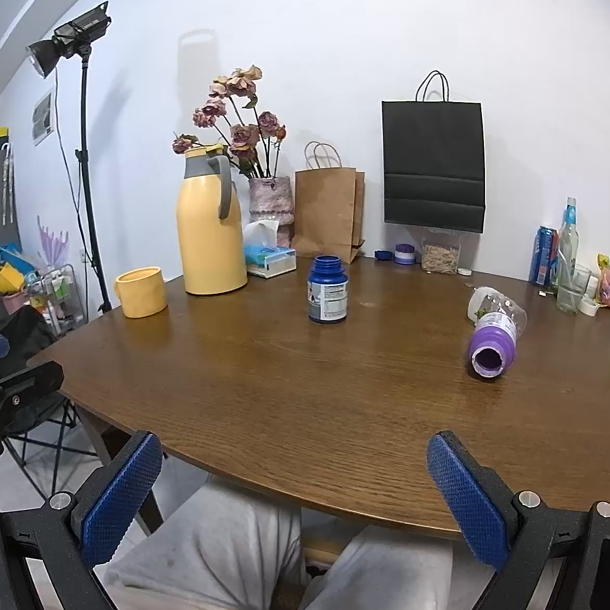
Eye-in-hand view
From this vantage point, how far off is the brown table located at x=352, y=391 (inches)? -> 13.7 inches
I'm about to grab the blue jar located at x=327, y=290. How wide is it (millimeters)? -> 62 millimeters
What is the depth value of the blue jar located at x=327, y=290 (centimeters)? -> 47.6 centimeters
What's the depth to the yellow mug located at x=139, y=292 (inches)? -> 21.3 inches
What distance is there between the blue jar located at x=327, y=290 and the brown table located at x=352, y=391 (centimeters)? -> 18.3 centimeters
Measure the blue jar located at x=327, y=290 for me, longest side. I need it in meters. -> 0.105 meters
